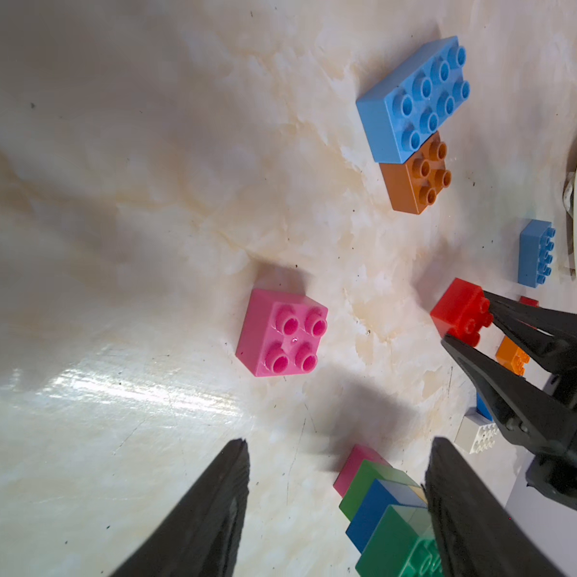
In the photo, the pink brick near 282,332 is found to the left of the gripper.
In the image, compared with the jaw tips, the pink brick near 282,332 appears higher.
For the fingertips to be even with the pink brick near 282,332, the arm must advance 4.4 centimetres.
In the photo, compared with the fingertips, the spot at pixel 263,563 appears lower.
